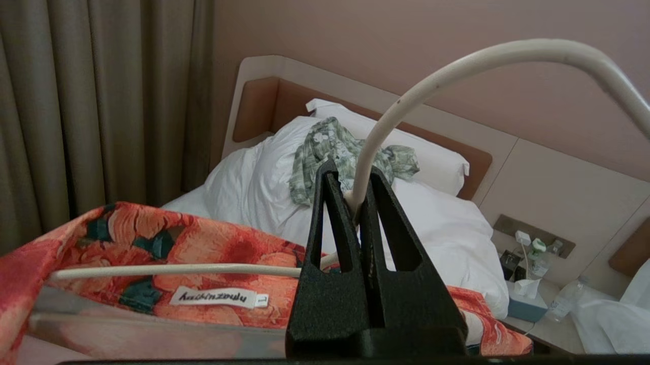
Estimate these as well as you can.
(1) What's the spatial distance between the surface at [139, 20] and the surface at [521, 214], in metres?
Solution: 2.03 meters
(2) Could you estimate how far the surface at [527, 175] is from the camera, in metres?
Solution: 1.49 meters
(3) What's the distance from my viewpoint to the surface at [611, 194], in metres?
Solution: 1.43 meters
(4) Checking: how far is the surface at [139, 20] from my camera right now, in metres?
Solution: 1.53 meters
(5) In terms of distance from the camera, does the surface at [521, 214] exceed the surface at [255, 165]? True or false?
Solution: true
